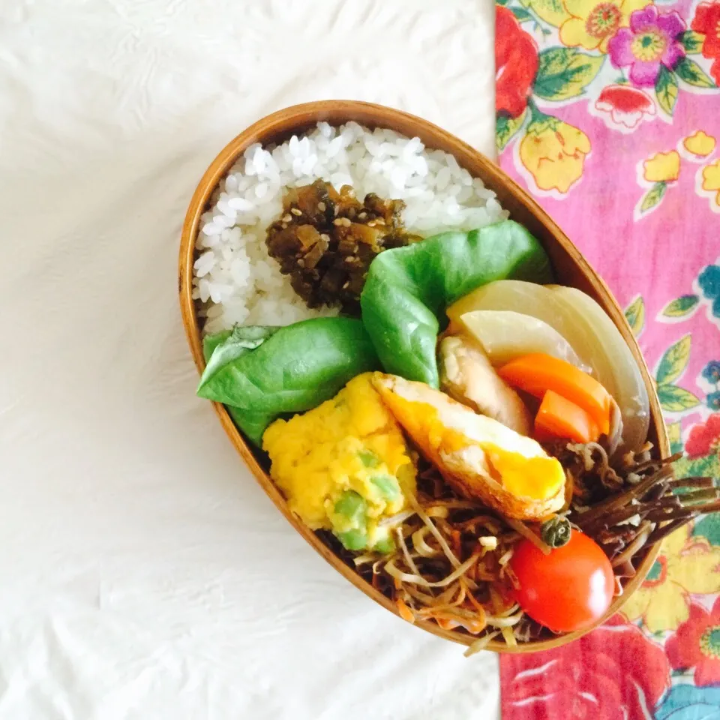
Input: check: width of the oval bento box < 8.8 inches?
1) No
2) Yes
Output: 2)
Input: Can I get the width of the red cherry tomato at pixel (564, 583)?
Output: 1.1 inches
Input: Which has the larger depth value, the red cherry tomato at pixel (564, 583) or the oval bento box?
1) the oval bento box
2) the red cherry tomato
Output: 1)
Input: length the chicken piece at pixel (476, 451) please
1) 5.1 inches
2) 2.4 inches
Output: 2)
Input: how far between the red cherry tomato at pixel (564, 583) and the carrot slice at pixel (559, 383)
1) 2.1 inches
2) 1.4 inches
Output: 1)
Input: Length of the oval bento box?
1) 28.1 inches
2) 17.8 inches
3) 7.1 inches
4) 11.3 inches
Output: 3)
